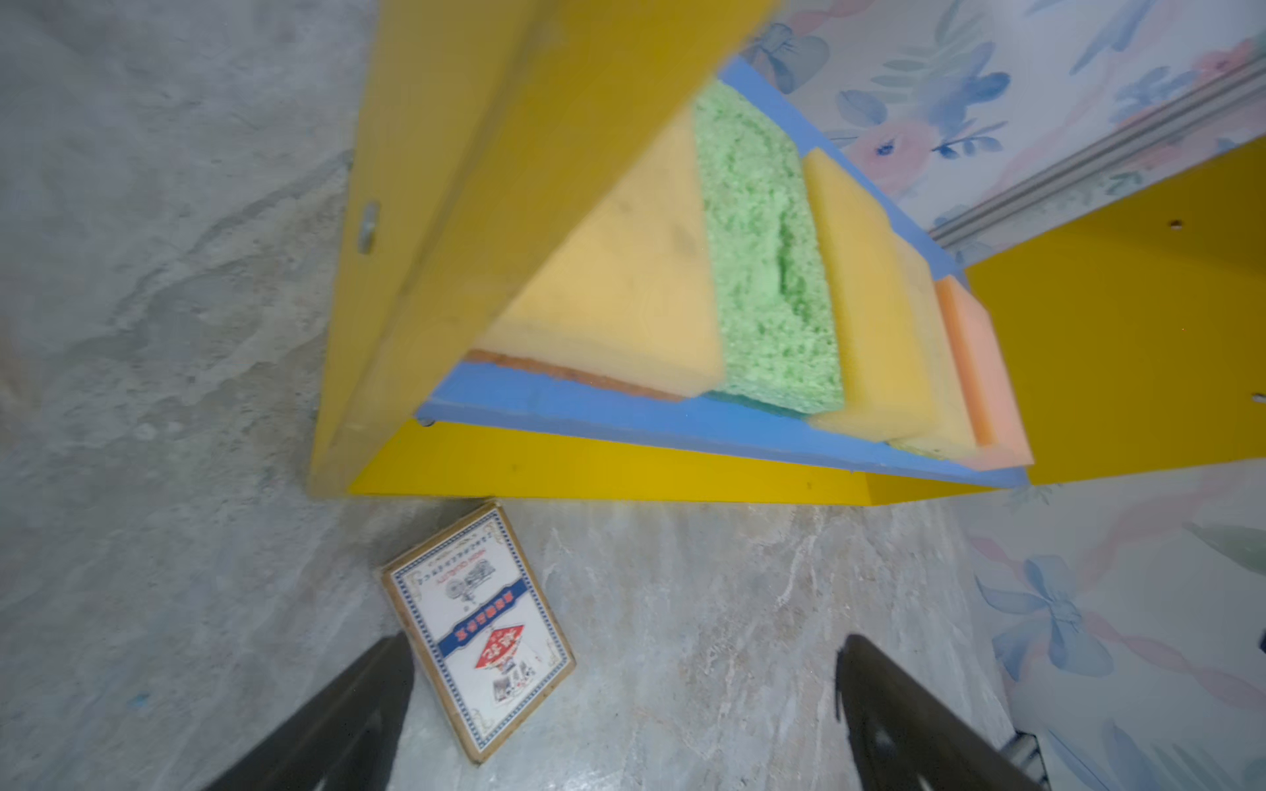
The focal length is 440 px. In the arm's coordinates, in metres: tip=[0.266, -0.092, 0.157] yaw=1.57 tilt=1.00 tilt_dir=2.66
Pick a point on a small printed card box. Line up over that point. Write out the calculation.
Small printed card box: at (490, 644)
Where the gripper would land: (441, 630)
Offset right in the picture ≈ 0.023 m
Offset up in the picture ≈ -0.007 m
Picture right, in the arm's axes = (cos(yaw), sin(yaw)) = (cos(1.57), sin(1.57)) = (0.001, 1.000)
Picture up, in the arm's axes = (-sin(yaw), cos(yaw)) = (-1.000, 0.001)
Move = offset right × picture right + offset up × picture up = 0.023 × (0.001, 1.000) + (-0.007) × (-1.000, 0.001) = (0.007, 0.023) m
Target = tip + move = (0.266, -0.092) + (0.007, 0.023) = (0.273, -0.069) m
Length of the move = √(0.007² + 0.023²) = 0.024 m
Already lined up (within 0.02 m)? 0.024 ≥ 0.02, so no
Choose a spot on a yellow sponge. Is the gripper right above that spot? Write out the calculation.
Yellow sponge: at (890, 402)
Where the gripper would land: (441, 630)
Offset right in the picture ≈ 0.115 m
Offset up in the picture ≈ 0.076 m
Picture right, in the arm's axes = (cos(yaw), sin(yaw)) = (cos(1.57), sin(1.57)) = (0.001, 1.000)
Picture up, in the arm's axes = (-sin(yaw), cos(yaw)) = (-1.000, 0.001)
Move = offset right × picture right + offset up × picture up = 0.115 × (0.001, 1.000) + 0.076 × (-1.000, 0.001) = (-0.076, 0.115) m
Target = tip + move = (0.266, -0.092) + (-0.076, 0.115) = (0.190, 0.023) m
Length of the move = √((-0.076)² + 0.115²) = 0.138 m
Lined up (within 0.02 m)? 0.138 ≥ 0.02, so no
